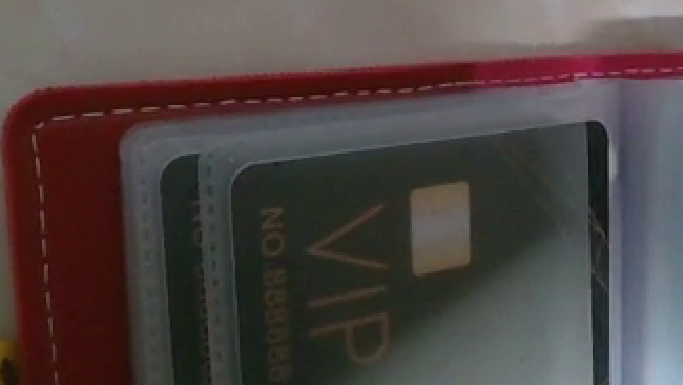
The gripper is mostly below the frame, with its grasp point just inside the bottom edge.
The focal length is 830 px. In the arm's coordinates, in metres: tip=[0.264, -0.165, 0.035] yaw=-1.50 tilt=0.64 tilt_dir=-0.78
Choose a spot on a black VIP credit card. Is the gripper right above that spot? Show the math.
Black VIP credit card: at (423, 282)
Going straight down, the gripper lands at: (411, 354)
Error right in the picture ~ 0.002 m
Error up in the picture ~ 0.009 m
Picture right, in the arm's axes = (cos(yaw), sin(yaw)) = (cos(-1.50), sin(-1.50)) = (0.071, -0.997)
Picture up, in the arm's axes = (-sin(yaw), cos(yaw)) = (0.997, 0.071)
Move = error right * picture right + error up * picture up = 0.002 * (0.071, -0.997) + 0.009 * (0.997, 0.071) = (0.009, -0.001) m
New position = tip + move = (0.264, -0.165) + (0.009, -0.001) = (0.273, -0.166) m
Distance to move = sqrt(0.009**2 + (-0.001)**2) = 0.009 m
Lined up (within 0.02 m)? 0.009 < 0.02, so yes
